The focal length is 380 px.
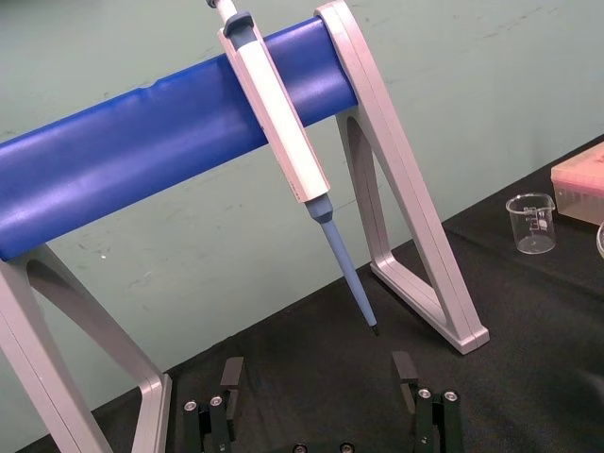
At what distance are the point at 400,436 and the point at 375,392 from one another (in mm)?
41

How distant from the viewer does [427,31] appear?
0.678 metres

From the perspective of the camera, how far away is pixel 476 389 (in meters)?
0.243

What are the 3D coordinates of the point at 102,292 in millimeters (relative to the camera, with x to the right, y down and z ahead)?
(-353, 114, 648)

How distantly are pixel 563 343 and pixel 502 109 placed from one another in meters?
0.665

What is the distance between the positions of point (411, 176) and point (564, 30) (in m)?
0.772

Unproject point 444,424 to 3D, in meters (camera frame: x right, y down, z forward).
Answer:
(0.045, 0.064, 0.120)

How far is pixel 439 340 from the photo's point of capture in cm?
29.4

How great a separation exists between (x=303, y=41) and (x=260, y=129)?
67 mm

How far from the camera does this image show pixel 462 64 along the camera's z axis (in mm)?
720

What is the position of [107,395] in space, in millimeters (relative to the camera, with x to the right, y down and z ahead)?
(-370, 316, 693)

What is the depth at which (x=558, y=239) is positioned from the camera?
330 millimetres

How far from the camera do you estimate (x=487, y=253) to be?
1.171ft

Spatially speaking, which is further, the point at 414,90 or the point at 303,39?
the point at 414,90

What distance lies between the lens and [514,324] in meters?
0.276

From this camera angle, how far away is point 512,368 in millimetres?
246

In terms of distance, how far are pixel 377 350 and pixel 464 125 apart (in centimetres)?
60.3

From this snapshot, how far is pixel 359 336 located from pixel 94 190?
0.796ft

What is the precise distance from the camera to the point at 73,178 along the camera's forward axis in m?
0.250

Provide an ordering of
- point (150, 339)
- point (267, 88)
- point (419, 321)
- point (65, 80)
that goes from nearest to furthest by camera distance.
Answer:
point (267, 88)
point (419, 321)
point (65, 80)
point (150, 339)

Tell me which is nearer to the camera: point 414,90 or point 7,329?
point 7,329

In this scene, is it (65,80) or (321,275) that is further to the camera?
(321,275)

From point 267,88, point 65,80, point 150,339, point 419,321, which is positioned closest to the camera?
point 267,88
